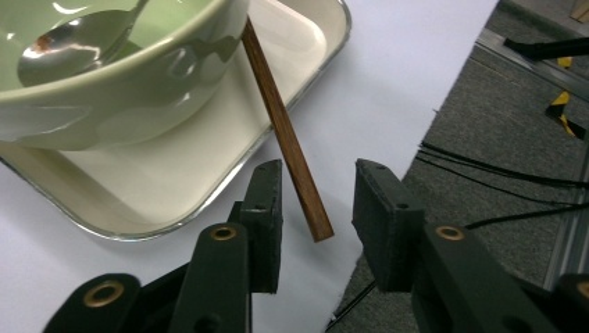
| the pale green ceramic bowl at pixel (x=118, y=90) depth from viewpoint (cm) | 6.8 |
| Distance (the brown wooden chopstick at pixel (x=284, y=132), the pale green ceramic bowl at pixel (x=118, y=90)) (cm) | 4.9 |
| Euclidean point (x=460, y=164)–point (x=227, y=106) (cm) | 86.6 |
| nearer of the brown wooden chopstick at pixel (x=284, y=132) and point (x=227, y=106) | brown wooden chopstick at pixel (x=284, y=132) |
| point (x=156, y=215)/point (x=524, y=78) closer to camera | point (x=156, y=215) |
| straight-line distance point (x=156, y=215) to point (x=43, y=100) (cm) | 6.4 |
